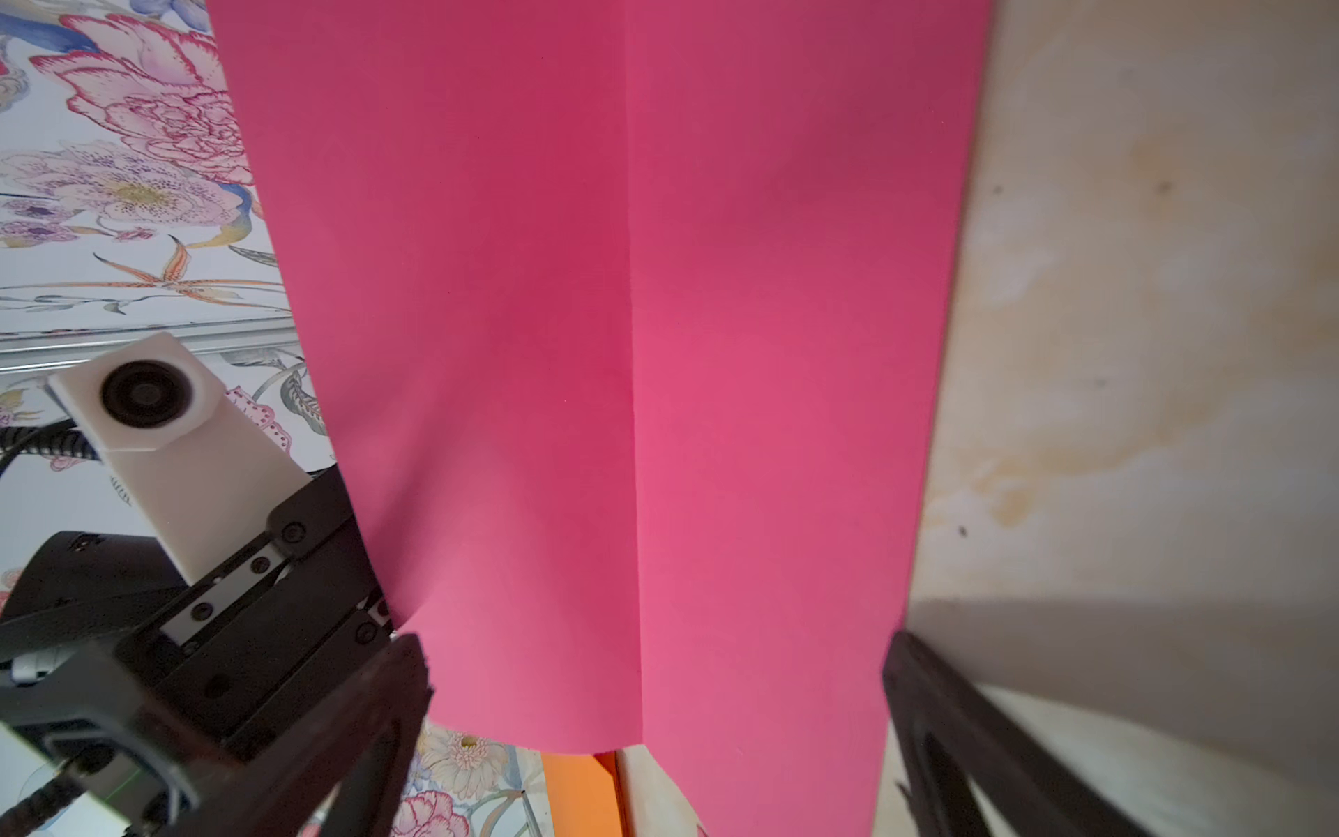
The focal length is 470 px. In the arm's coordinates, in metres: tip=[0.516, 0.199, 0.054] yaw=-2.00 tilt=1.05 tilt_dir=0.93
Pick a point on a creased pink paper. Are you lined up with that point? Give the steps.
Creased pink paper: pixel (630, 363)
Going straight down, the gripper lands at: (802, 599)
Offset right in the picture ~ -0.064 m
Offset up in the picture ~ 0.044 m
Picture right, in the arm's axes = (cos(yaw), sin(yaw)) = (cos(-2.00), sin(-2.00)) = (-0.416, -0.909)
Picture up, in the arm's axes = (-sin(yaw), cos(yaw)) = (0.909, -0.416)
Move = offset right * picture right + offset up * picture up = -0.064 * (-0.416, -0.909) + 0.044 * (0.909, -0.416) = (0.067, 0.040) m
Goal = tip + move = (0.516, 0.199) + (0.067, 0.040) = (0.583, 0.239) m
Length of the move = sqrt(0.067**2 + 0.040**2) = 0.078 m
Lined up (within 0.02 m)? 0.078 >= 0.02, so no
